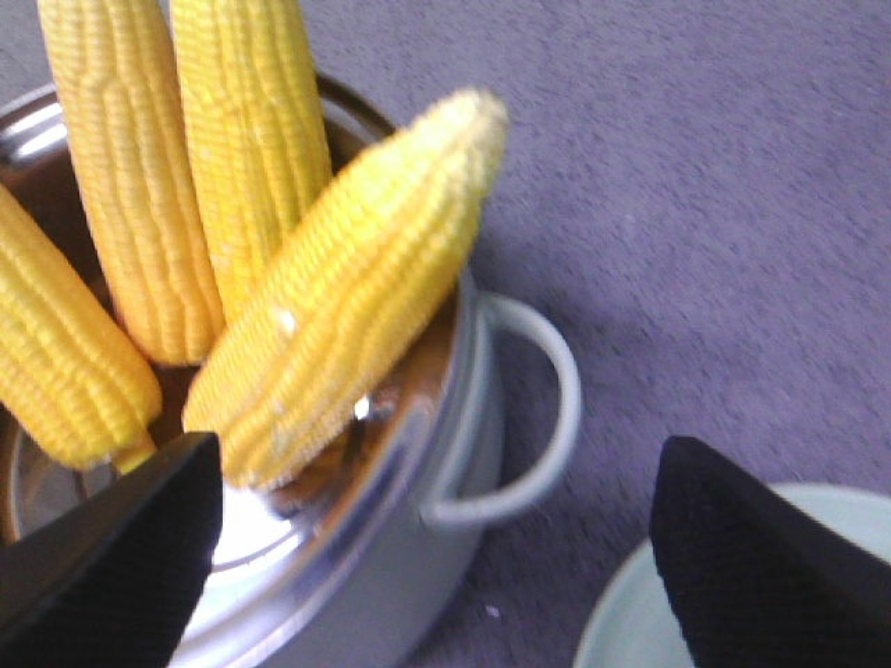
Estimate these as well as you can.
Measuring sideways from the light green plate at pixel <632, 632>, which edge of the frame, right or left, could a ruler reach in the shortest distance? Return JSON. Answer: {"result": "right"}
Swinging the camera to the left, is the light green plate at pixel <632, 632> lost from view later or earlier than the middle of the current shot? Return JSON. Answer: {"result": "earlier"}
